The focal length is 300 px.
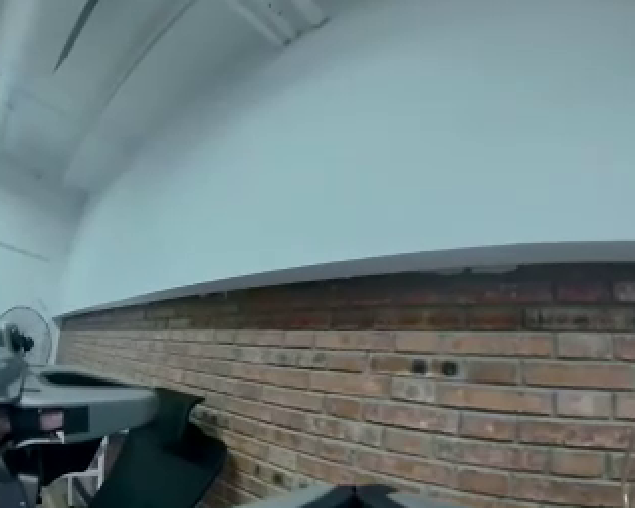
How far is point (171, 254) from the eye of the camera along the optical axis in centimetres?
132.6

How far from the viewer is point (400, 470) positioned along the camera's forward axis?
547 mm

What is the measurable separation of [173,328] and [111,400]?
134.6 centimetres

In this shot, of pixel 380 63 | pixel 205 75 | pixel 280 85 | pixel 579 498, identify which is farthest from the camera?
pixel 205 75

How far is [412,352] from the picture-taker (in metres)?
0.66

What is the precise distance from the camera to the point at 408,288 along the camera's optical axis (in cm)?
74.5

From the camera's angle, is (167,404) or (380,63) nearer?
(167,404)

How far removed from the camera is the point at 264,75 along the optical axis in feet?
5.09

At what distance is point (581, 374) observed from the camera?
429mm

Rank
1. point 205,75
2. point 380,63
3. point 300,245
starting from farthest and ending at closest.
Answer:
point 205,75
point 380,63
point 300,245

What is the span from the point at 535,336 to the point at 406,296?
32.2cm

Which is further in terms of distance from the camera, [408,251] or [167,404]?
[167,404]

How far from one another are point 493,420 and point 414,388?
0.630ft

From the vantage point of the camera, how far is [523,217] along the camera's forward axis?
51.0 centimetres

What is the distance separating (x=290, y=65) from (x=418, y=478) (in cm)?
170.1

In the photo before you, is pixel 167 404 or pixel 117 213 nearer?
pixel 167 404

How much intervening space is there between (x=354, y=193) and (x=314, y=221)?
0.13 meters

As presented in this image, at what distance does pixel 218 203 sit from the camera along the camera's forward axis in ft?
4.01

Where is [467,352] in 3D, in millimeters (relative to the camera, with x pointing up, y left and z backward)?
(-207, -330, -589)

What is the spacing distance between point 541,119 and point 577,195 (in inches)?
8.64

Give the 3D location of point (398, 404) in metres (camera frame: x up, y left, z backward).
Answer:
(-0.346, -0.187, -0.624)

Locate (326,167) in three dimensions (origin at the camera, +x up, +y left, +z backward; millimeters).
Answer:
(253, -24, -906)

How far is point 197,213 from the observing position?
1306 millimetres
